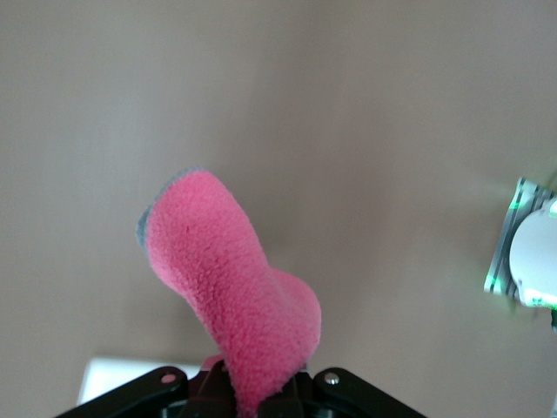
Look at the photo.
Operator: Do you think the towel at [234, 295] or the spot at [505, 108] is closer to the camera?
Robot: towel at [234, 295]
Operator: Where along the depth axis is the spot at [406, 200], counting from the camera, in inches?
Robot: 19.5
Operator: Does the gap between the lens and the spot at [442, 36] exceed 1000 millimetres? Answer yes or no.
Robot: No
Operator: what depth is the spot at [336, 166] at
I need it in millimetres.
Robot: 454
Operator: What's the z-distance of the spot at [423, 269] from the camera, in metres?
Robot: 0.518
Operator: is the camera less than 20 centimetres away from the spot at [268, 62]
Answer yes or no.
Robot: No
